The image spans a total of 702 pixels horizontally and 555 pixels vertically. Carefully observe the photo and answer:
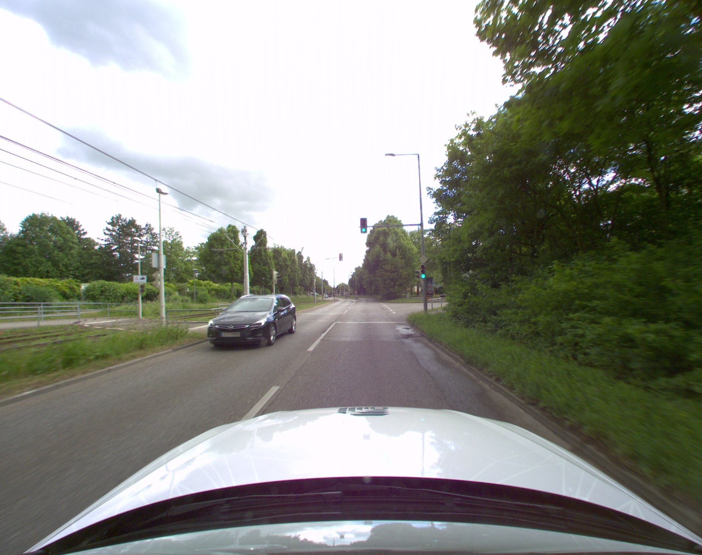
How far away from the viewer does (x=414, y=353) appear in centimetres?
760

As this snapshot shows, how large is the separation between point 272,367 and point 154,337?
14.3 ft

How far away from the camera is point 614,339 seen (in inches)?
161

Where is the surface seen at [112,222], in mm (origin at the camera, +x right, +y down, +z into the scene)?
(-57398, -12799, 76166)

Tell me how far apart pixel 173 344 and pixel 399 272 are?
47.7m

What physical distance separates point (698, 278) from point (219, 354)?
8.87 meters

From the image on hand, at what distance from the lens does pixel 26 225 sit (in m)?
67.7

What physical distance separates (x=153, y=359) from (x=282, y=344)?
3179 millimetres

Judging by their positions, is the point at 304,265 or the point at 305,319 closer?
the point at 305,319

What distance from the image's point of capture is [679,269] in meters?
4.55

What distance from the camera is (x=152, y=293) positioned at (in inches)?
1189

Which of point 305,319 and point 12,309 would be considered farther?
point 12,309

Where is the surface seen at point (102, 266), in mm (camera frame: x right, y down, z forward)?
(-58362, -2409, 74045)

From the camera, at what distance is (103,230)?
248 ft

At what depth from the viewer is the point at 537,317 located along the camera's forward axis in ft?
17.9

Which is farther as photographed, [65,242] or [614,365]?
[65,242]

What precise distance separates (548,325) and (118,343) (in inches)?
367

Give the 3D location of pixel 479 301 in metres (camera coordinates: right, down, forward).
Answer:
(4.09, 0.77, 9.58)

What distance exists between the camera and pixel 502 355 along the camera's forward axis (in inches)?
206

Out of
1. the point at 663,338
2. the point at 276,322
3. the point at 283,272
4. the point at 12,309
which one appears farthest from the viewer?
the point at 283,272

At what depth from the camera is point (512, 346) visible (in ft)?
20.5

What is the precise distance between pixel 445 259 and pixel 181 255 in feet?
226

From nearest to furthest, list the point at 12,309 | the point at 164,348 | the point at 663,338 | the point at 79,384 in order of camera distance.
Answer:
1. the point at 663,338
2. the point at 79,384
3. the point at 164,348
4. the point at 12,309
